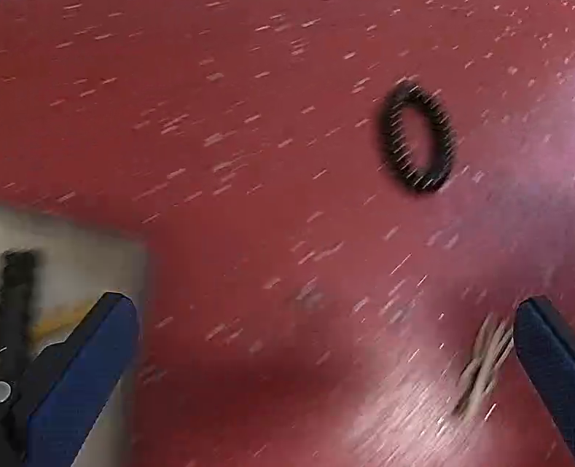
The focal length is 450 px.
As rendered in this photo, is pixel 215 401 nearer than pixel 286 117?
Yes

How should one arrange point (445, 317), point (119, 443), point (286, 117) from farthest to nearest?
point (286, 117) → point (445, 317) → point (119, 443)

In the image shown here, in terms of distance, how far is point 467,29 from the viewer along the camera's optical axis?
263 mm

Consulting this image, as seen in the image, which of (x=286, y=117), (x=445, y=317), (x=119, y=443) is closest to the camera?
(x=119, y=443)

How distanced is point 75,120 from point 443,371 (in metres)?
0.24

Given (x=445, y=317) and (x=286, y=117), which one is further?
(x=286, y=117)

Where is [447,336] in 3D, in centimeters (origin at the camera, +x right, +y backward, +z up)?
(7.8, -21.2, -5.3)

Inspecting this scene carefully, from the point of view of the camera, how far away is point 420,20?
26.3 centimetres

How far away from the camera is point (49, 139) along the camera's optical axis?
0.758 feet

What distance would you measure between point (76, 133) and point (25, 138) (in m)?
0.04

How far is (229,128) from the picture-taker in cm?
23.7

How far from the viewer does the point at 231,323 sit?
21.0cm

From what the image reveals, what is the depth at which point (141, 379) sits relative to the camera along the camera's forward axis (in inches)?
7.93

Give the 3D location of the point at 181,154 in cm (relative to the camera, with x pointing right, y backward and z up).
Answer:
(-5.7, -23.2, 4.0)

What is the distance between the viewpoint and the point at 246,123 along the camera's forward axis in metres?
0.24

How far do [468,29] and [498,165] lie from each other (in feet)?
0.34

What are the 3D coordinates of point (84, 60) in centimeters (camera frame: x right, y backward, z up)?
(-12.8, -24.5, 10.2)

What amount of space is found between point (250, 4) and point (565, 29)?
23.9 centimetres

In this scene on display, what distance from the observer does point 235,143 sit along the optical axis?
23.5 cm

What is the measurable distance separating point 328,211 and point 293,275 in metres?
0.04

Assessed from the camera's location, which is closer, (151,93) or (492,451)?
(492,451)

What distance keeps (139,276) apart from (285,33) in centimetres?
16.5

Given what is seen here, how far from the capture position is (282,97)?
0.797 feet
